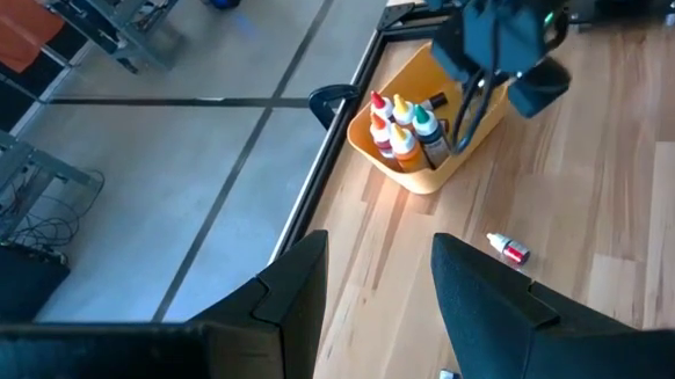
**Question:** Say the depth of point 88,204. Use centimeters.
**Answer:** Roughly 274.5 cm from the viewpoint.

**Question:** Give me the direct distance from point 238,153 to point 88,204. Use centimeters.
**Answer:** I'd say 134.6 cm.

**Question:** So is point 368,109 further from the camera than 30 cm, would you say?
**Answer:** Yep

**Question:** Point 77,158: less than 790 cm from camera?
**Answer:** Yep

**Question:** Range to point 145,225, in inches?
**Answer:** It's roughly 90.5 in from the lens.

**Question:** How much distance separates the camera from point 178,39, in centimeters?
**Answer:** Around 350.4 cm.

